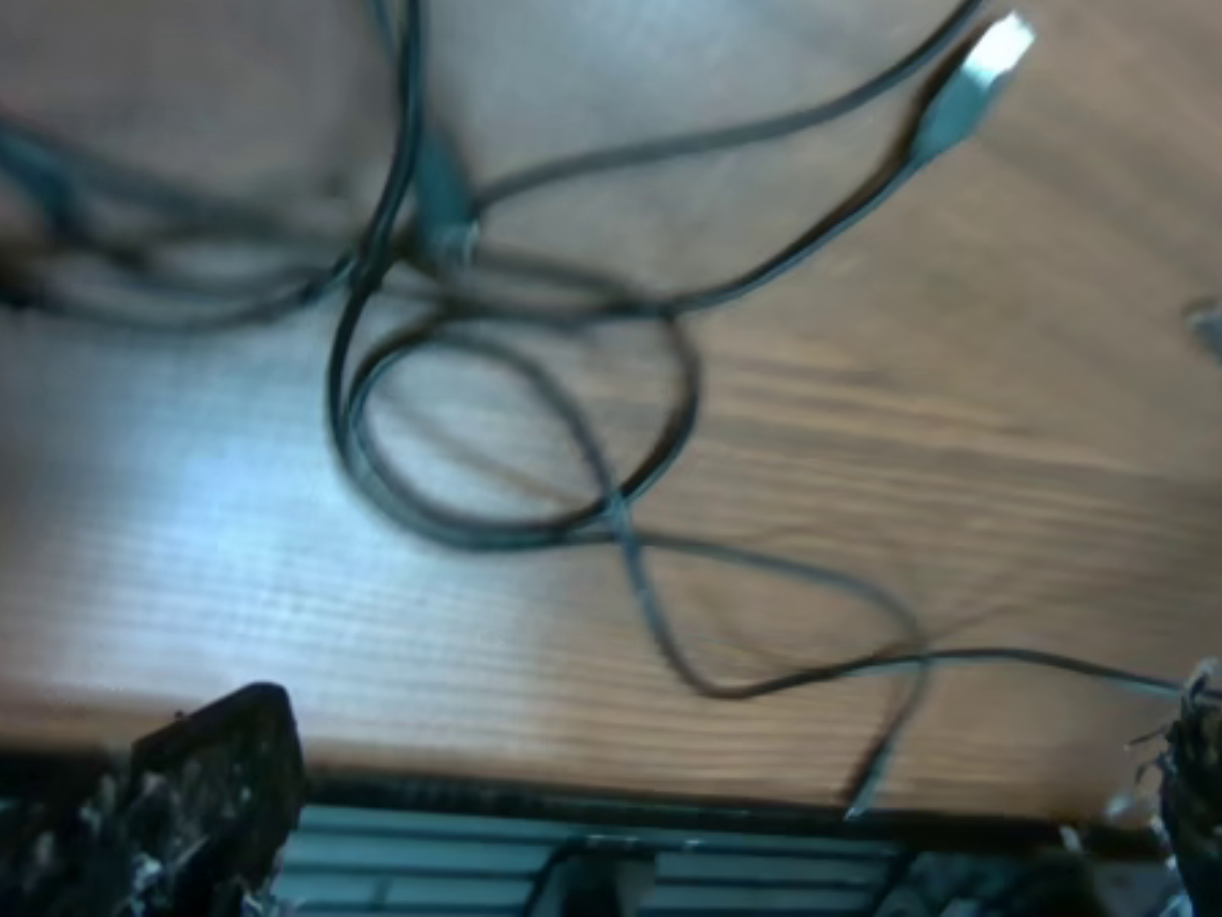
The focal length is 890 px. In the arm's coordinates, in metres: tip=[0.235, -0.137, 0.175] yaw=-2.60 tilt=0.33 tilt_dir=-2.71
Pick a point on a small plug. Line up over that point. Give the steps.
Small plug: at (956, 107)
Spot straight below the gripper: (531, 248)
Offset right in the picture ≈ 0.131 m
Offset up in the picture ≈ 0.033 m
Picture right, in the arm's axes = (cos(yaw), sin(yaw)) = (cos(-2.60), sin(-2.60)) = (-0.857, -0.516)
Picture up, in the arm's axes = (-sin(yaw), cos(yaw)) = (0.516, -0.857)
Move = offset right * picture right + offset up * picture up = 0.131 * (-0.857, -0.516) + 0.033 * (0.516, -0.857) = (-0.095, -0.096) m
New position = tip + move = (0.235, -0.137) + (-0.095, -0.096) = (0.140, -0.233) m
Distance to move = sqrt((-0.095)^2 + (-0.096)^2) = 0.135 m
Lined up already (within 0.02 m)? 0.135 >= 0.02, so no
